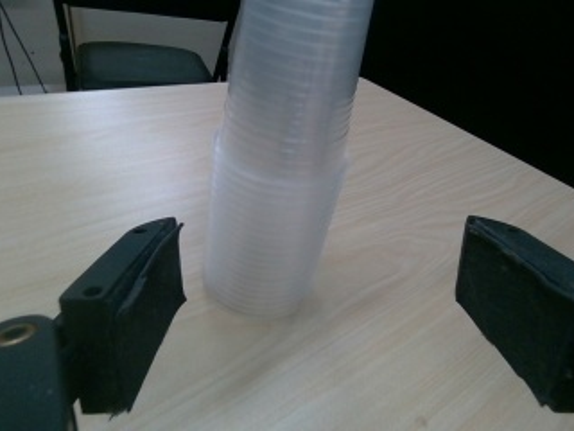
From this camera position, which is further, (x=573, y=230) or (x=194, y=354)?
(x=573, y=230)

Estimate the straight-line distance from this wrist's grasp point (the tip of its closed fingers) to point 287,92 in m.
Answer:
0.07

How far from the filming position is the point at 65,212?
272mm

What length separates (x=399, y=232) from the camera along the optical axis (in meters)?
0.33

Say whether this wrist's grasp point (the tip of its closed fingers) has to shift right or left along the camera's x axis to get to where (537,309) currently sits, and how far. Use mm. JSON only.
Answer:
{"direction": "right", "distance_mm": 38}

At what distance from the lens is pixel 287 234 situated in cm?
19.6

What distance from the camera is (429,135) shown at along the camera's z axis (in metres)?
0.51

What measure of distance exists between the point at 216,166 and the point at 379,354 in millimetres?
143

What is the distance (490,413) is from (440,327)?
2.19 inches

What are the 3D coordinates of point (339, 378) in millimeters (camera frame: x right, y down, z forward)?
(29, 88, 211)

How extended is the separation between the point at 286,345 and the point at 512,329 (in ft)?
0.52

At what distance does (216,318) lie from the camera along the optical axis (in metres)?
0.23

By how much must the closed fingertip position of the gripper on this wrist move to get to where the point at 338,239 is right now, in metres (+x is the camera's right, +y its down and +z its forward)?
(0.032, 0.011, 0.191)

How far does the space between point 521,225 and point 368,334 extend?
9.06 inches

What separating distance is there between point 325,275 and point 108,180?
0.619 ft

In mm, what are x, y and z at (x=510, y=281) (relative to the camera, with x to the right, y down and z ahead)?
(45, 13, 79)

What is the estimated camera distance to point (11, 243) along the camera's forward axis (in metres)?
0.24

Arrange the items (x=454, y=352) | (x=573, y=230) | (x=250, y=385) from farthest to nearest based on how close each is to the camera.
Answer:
(x=573, y=230)
(x=454, y=352)
(x=250, y=385)

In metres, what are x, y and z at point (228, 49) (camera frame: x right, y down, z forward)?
(-0.173, -0.491, 1.148)

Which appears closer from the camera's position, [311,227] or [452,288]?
[311,227]

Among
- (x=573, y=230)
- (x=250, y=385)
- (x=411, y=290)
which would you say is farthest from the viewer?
(x=573, y=230)

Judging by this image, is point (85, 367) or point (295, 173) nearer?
point (85, 367)

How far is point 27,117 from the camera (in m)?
0.36

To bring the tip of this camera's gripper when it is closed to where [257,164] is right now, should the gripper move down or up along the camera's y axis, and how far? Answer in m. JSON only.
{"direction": "up", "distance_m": 0.030}

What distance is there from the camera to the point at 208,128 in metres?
0.41

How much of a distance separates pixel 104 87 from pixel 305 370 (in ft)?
3.40

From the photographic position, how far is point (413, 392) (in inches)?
8.37
